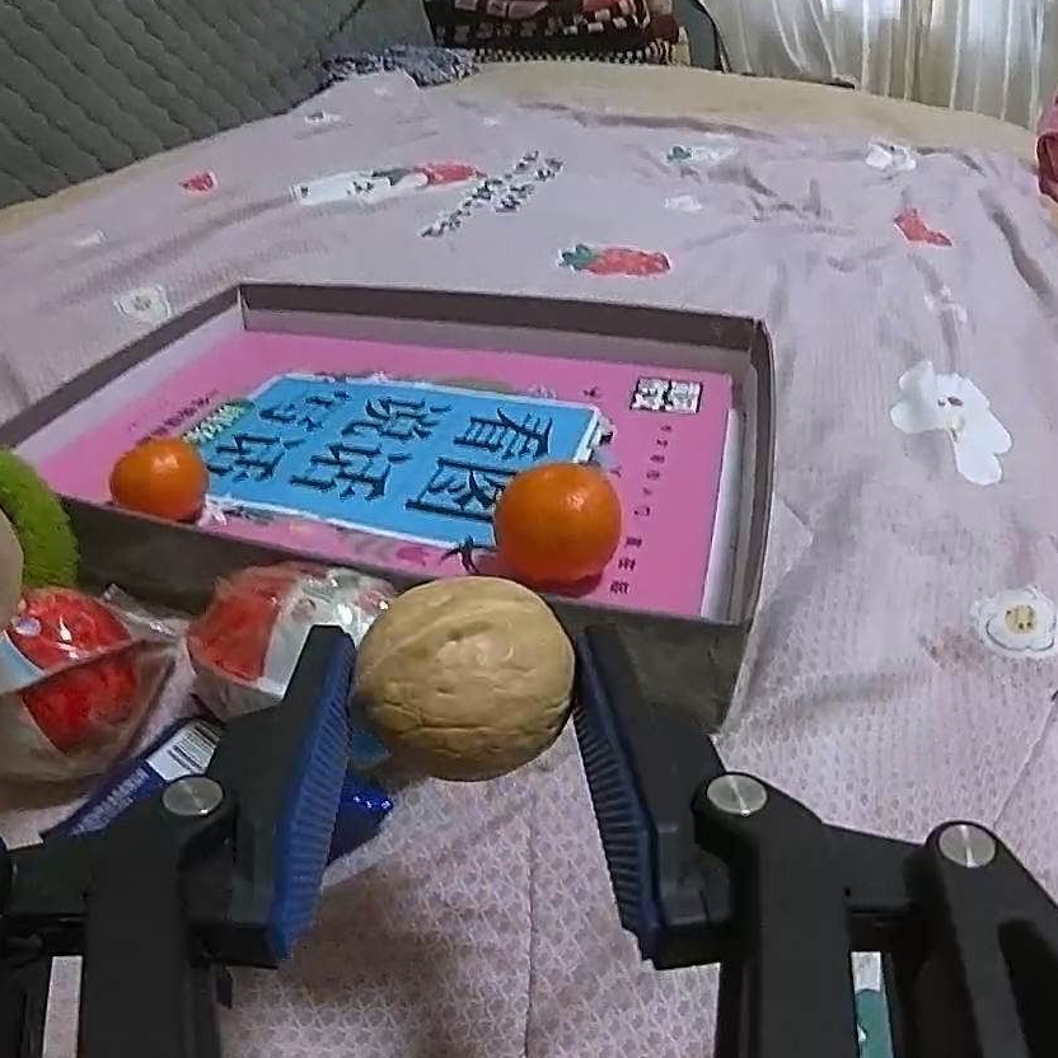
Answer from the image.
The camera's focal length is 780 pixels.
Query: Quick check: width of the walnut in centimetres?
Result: 3.3
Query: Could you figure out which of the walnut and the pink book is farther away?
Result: pink book
